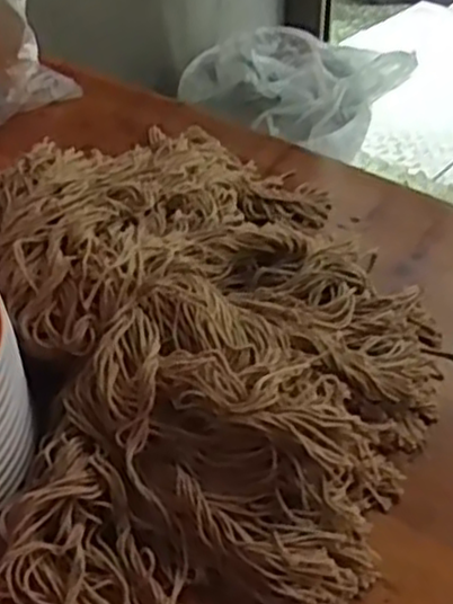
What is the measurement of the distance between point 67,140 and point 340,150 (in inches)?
27.00

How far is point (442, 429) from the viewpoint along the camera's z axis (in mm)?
460

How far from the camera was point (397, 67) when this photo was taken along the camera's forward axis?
1.239 metres

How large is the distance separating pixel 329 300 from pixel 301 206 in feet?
0.388

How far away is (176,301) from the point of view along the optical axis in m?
0.454

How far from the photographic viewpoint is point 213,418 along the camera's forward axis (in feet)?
1.335

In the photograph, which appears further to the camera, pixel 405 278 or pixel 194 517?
pixel 405 278

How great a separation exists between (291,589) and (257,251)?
218 mm

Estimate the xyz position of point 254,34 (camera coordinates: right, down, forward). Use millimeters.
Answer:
(41, -400, 1279)

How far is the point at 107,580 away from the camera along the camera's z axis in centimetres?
39.0

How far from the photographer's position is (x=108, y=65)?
1.246 meters

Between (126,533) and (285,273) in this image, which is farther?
(285,273)

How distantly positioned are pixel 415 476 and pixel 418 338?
0.320ft

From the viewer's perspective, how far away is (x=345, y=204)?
1.964ft

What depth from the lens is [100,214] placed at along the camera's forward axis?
1.607 ft

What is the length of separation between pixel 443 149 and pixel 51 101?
1414mm

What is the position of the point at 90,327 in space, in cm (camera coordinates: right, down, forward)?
(-7.5, 1.4, 44.7)

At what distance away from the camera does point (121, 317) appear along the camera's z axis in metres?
0.449

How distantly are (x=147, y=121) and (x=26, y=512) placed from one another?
37.6 cm

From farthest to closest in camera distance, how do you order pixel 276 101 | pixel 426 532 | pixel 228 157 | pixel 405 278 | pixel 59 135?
pixel 276 101, pixel 59 135, pixel 228 157, pixel 405 278, pixel 426 532

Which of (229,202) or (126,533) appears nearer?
(126,533)

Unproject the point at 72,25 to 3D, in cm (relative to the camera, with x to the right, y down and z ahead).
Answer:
(-21.3, -38.0, 116.8)

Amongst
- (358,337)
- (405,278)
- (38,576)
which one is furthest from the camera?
(405,278)
